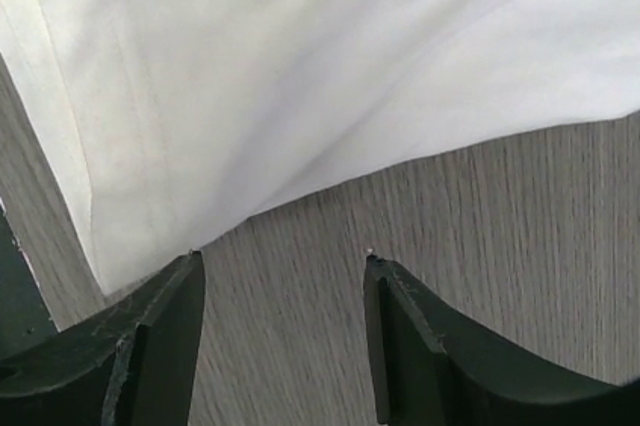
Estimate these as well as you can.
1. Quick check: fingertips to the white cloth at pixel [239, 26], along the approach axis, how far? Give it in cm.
5.9 centimetres
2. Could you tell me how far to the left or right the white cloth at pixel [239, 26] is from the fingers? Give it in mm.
13 millimetres to the left
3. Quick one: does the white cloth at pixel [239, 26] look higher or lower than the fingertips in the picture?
higher
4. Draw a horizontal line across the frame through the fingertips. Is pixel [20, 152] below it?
no
